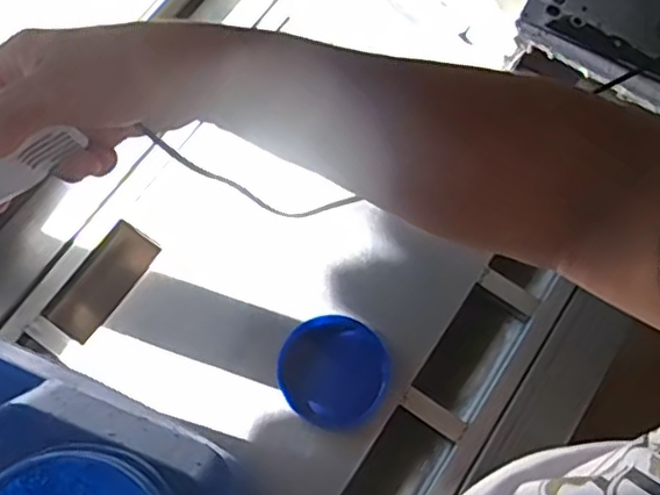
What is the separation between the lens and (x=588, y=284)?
377mm

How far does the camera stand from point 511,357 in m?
0.892

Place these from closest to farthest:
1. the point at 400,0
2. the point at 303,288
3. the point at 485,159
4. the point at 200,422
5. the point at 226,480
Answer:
1. the point at 485,159
2. the point at 226,480
3. the point at 200,422
4. the point at 303,288
5. the point at 400,0

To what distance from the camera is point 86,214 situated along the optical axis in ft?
2.771

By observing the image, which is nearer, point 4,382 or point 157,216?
point 4,382

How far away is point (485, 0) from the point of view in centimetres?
95.5

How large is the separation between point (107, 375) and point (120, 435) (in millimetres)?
428

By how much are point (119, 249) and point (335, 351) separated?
0.950 ft

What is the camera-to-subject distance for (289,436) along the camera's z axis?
0.806 metres

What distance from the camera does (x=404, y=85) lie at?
359 mm

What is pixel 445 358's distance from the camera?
96.1 cm

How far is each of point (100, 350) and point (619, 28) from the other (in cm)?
65.7

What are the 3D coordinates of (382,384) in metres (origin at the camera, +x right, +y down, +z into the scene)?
(0.061, 0.158, 0.825)

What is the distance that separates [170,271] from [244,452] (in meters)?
0.243

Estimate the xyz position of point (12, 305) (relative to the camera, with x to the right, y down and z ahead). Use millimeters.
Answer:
(-404, 73, 909)

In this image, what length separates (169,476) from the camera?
40.1cm

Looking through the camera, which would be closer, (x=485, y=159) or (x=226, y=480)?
(x=485, y=159)

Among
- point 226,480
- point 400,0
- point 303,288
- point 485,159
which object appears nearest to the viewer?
point 485,159

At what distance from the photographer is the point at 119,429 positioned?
422 millimetres

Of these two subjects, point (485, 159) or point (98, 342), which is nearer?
point (485, 159)

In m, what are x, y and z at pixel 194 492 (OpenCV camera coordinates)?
(-0.076, 0.138, 0.402)

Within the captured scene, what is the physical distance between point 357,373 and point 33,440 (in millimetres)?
467

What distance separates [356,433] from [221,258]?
0.271m
